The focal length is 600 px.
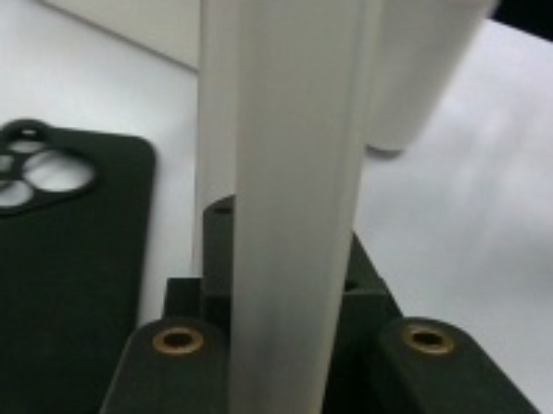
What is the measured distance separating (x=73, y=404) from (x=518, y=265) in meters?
0.209

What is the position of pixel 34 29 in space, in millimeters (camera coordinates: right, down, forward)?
(-144, -106, 347)

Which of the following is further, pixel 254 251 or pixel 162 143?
pixel 162 143

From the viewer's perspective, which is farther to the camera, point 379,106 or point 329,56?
point 379,106

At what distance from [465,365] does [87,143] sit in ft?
0.757

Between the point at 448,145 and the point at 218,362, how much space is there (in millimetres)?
302

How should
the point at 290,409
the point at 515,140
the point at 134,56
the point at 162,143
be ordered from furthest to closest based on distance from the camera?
the point at 515,140 → the point at 134,56 → the point at 162,143 → the point at 290,409

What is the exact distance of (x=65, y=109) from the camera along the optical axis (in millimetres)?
301

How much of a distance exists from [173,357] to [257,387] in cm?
1.3

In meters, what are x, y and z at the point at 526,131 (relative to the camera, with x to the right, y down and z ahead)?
(0.147, -0.044, 0.378)

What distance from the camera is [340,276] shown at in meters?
0.072

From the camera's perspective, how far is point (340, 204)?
0.067 m

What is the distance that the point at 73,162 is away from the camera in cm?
26.4

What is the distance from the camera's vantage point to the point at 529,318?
27.0cm

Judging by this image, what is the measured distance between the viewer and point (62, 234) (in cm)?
23.0

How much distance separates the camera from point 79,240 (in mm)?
230

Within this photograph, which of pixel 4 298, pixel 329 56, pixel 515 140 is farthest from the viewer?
pixel 515 140

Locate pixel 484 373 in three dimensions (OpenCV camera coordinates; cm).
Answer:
(2.4, 1.9, 7.2)

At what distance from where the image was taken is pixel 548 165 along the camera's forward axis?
1.178 ft

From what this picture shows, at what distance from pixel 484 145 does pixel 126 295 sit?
233mm

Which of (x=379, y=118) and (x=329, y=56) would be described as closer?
(x=329, y=56)

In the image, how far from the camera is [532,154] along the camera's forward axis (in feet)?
1.191

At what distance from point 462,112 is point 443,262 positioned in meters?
0.131
